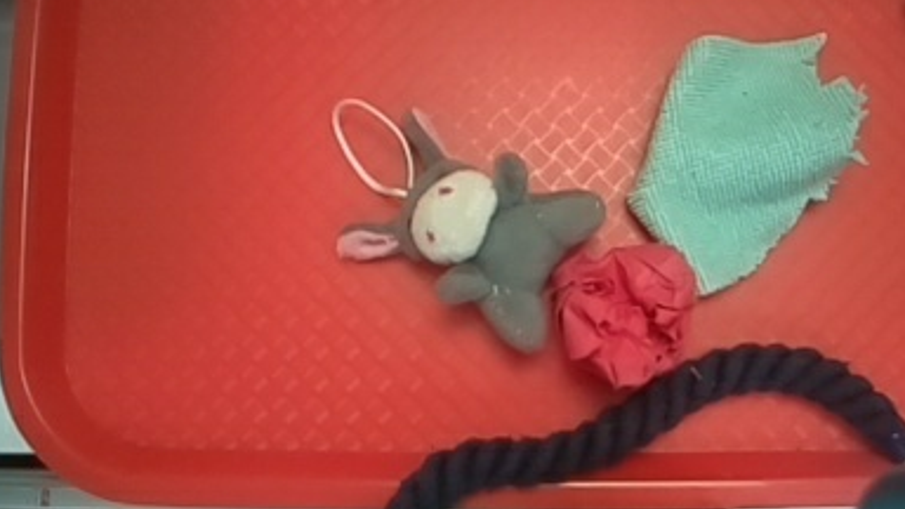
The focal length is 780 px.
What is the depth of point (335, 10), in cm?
29.4
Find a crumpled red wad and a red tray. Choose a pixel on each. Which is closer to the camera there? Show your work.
Crumpled red wad: at (623, 309), depth ≈ 25.3 cm
Red tray: at (88, 422), depth ≈ 28.1 cm
Comparison: 25.3 < 28.1
Closer to the camera: crumpled red wad
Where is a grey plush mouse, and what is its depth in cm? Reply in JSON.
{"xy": [474, 222], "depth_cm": 25.4}
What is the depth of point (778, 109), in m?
0.274
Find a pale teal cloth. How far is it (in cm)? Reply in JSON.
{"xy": [745, 156], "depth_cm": 27.1}
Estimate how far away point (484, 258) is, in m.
0.258
